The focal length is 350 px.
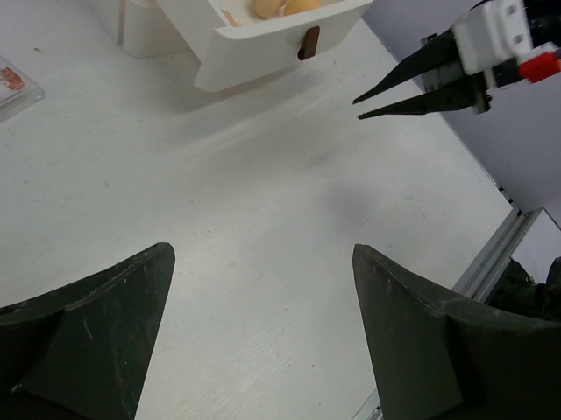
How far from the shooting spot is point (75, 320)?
0.08 m

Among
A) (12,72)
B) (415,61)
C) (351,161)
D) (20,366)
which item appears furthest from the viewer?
(351,161)

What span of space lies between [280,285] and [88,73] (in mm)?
330

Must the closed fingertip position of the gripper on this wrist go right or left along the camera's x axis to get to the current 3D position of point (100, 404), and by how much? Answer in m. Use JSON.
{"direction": "left", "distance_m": 0.041}

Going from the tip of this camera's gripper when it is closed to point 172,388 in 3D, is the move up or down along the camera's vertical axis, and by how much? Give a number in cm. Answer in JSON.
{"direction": "down", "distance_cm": 14.1}

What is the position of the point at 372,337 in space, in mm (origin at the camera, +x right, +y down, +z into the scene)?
(35, 44, 121)

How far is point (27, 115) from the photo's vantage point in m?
0.35

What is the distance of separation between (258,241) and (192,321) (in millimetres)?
116

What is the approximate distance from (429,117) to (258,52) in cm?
43.9

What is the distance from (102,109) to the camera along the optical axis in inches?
15.15

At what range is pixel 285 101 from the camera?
20.11 inches

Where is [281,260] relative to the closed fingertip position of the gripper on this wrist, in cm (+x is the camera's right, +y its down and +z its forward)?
(1.5, 3.8, 25.5)

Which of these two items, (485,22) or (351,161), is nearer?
(485,22)

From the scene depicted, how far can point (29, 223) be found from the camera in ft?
1.02

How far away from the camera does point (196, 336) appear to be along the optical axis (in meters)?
0.33

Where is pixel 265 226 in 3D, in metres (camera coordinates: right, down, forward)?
(-0.010, 0.015, 0.413)

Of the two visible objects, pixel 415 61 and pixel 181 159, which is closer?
pixel 415 61

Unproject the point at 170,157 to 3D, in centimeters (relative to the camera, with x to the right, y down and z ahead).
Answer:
(-11.9, -6.5, 39.7)

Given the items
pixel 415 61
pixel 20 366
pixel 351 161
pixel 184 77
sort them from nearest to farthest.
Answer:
pixel 20 366, pixel 415 61, pixel 184 77, pixel 351 161

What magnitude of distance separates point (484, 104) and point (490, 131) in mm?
464

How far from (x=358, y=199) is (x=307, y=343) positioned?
0.22 m

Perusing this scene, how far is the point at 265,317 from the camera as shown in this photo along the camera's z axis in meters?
0.37

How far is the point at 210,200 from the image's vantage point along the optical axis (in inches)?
15.63

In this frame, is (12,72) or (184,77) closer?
(12,72)

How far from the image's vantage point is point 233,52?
0.33 m

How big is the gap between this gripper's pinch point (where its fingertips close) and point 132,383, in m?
0.07

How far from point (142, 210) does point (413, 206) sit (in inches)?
15.67
